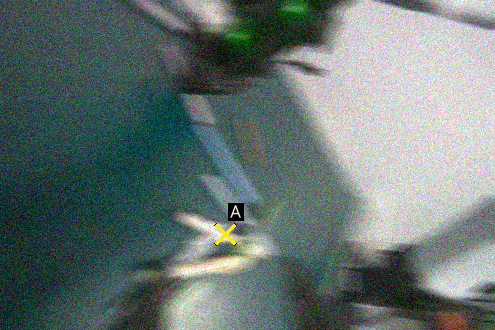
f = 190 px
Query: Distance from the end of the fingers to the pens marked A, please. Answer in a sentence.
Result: That's about 5.7 in.
